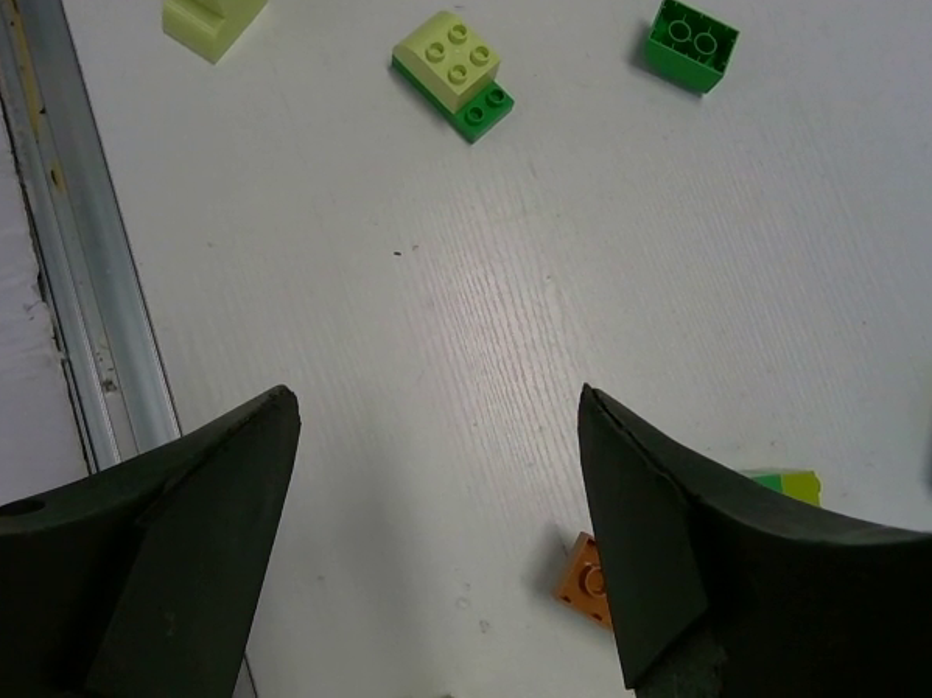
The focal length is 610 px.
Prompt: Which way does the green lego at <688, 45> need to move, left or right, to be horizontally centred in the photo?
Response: left

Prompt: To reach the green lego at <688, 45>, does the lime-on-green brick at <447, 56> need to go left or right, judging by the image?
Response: right

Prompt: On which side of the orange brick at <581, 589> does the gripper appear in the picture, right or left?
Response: left

